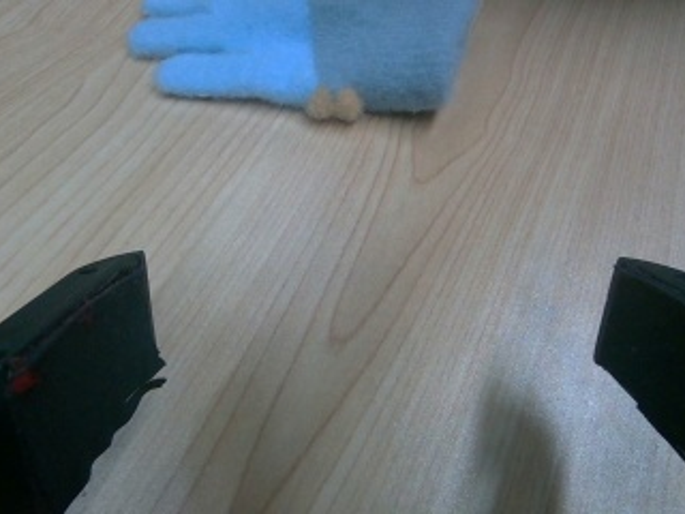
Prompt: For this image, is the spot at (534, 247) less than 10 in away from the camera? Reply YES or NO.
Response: YES.

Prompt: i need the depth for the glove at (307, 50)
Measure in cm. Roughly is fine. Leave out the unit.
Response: 16

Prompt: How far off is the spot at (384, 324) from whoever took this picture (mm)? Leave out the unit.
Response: 119

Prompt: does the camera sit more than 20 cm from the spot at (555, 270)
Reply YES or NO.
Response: NO.

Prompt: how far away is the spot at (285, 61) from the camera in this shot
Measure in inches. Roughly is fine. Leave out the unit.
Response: 6

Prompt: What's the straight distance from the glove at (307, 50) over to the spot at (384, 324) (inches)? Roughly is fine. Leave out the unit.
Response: 4

